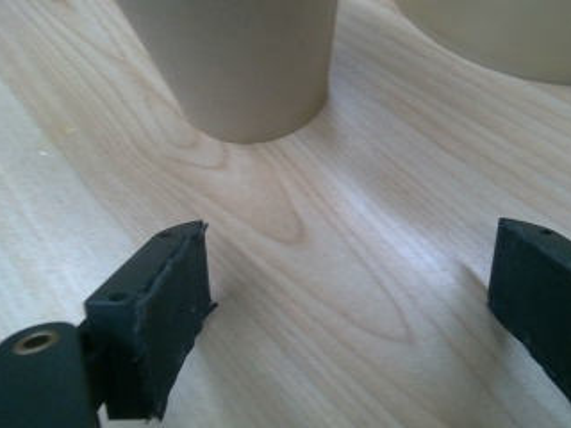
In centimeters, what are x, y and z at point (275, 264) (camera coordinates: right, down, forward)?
(-0.2, 1.4, 11.0)

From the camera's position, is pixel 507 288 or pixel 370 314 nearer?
pixel 507 288

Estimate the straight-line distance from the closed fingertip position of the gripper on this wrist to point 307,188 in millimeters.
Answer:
20

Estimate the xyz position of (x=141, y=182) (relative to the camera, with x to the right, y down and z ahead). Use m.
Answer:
(-0.045, -0.010, 0.126)

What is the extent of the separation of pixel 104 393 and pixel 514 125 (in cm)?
13.6

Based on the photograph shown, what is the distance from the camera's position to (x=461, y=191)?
115mm

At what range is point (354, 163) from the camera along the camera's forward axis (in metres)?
0.124

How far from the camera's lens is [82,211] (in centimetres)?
12.3

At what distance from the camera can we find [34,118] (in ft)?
0.471

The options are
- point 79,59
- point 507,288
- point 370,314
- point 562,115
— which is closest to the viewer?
point 507,288

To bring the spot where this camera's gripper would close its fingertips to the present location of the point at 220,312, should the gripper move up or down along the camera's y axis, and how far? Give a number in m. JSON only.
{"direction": "down", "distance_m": 0.020}

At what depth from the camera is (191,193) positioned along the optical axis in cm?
12.3

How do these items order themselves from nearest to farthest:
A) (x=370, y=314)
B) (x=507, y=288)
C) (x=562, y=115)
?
(x=507, y=288), (x=370, y=314), (x=562, y=115)

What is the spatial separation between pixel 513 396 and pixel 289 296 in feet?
0.195

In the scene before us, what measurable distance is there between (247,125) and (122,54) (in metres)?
0.071

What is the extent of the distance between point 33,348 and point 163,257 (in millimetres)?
23

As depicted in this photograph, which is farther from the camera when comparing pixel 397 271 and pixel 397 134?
pixel 397 134

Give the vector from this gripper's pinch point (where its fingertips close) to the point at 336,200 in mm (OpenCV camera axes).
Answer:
(-2, -11, 6)

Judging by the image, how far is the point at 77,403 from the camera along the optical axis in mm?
47

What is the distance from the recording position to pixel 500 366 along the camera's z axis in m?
0.092

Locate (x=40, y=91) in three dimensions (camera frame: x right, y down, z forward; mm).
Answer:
(-90, -45, 150)

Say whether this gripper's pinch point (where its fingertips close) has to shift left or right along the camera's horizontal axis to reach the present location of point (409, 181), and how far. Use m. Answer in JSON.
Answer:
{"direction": "right", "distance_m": 0.021}

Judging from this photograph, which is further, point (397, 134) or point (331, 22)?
point (397, 134)

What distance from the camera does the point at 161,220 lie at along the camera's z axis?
0.119 meters

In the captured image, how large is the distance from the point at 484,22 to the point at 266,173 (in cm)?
9.1

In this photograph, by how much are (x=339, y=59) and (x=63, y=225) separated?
0.361 feet

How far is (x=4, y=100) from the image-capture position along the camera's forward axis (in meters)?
0.149
